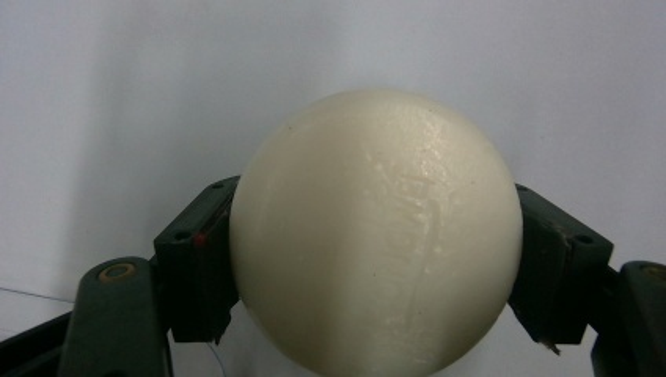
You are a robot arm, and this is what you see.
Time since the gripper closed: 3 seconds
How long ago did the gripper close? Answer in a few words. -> 3 seconds ago
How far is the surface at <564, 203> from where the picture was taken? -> Roughly 4.3 in
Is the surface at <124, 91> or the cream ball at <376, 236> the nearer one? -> The cream ball at <376, 236>
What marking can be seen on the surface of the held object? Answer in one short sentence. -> It has faint, worn raised marks that look like embossing.
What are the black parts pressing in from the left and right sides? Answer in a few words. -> The gripper's fingers
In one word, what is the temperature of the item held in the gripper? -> Unknown
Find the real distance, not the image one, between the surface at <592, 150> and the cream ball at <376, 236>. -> Roughly 3.4 in
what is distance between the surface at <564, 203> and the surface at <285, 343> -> Roughly 3.8 in
